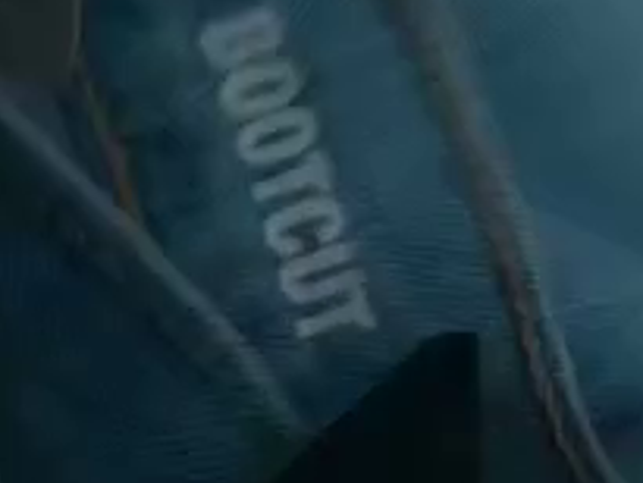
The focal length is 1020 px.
<question>Is point column 412, row 183 nearer than 20 centimetres to the camera or not? True or false?</question>
<answer>true</answer>
<question>Estimate depth: point column 330, row 167. Report lengths in cm. No need to be exact. Write numbers in words.</question>
<answer>twelve centimetres</answer>
<question>Can you tell if point column 283, row 145 is more than 8 centimetres away from the camera? True or false?</question>
<answer>true</answer>
<question>What's the depth of point column 528, row 92 in this frame (cm)? No need to be exact. Write numbers in words.</question>
<answer>twelve centimetres</answer>
<question>Between point column 255, row 368 and point column 412, row 183, how far is it (cm)? No need to be exact. Write numbers in words.</question>
<answer>three centimetres</answer>
<question>From where this photo was taken, how far away is point column 180, row 139 (cm)? No need to be exact. Write numbers in words.</question>
<answer>twelve centimetres</answer>
